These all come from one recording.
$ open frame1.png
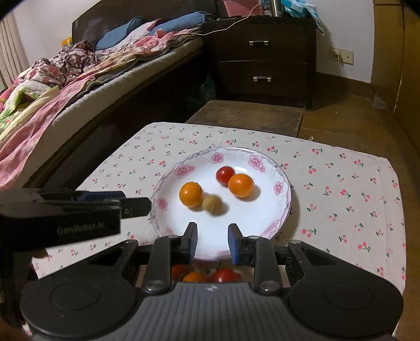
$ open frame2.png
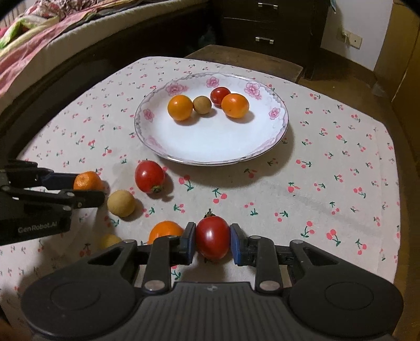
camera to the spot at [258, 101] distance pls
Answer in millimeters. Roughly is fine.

256

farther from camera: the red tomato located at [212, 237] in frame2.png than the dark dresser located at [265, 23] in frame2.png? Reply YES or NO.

NO.

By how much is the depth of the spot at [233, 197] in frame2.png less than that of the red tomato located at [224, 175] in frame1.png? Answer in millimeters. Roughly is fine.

87

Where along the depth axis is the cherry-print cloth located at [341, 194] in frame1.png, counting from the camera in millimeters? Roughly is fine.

246

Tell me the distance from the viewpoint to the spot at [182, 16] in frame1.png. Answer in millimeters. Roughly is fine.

811

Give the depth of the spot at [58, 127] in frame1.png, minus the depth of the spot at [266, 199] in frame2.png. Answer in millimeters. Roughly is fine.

140

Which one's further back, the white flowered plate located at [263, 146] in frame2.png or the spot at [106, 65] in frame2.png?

spot at [106, 65] in frame2.png

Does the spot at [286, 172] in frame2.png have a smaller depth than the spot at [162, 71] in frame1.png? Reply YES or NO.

YES.

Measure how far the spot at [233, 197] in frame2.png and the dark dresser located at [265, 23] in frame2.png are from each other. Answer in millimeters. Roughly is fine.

975

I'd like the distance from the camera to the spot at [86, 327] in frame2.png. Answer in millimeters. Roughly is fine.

32

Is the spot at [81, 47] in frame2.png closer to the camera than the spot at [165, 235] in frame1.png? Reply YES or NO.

NO.

